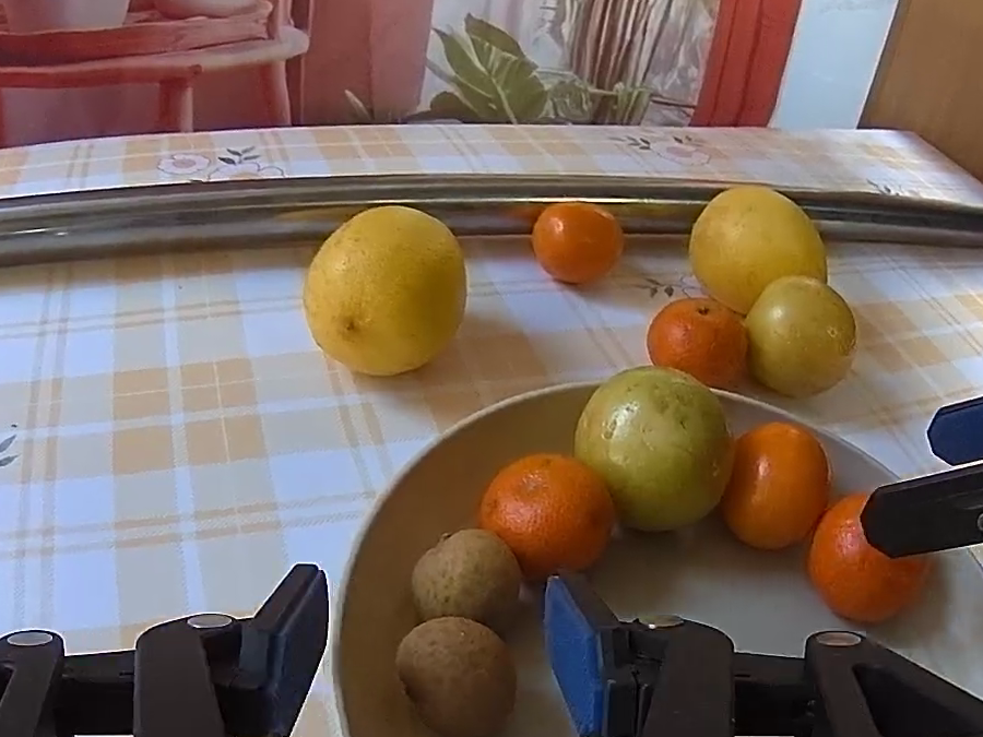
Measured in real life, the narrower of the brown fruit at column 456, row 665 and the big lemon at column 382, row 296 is the brown fruit.
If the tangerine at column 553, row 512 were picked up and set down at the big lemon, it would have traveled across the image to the left.
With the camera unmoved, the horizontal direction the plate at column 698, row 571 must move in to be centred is left.
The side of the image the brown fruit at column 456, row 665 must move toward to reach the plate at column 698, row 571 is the right.
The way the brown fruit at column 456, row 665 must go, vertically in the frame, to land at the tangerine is up.
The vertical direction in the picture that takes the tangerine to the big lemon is up.
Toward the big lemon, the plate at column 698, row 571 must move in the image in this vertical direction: up.
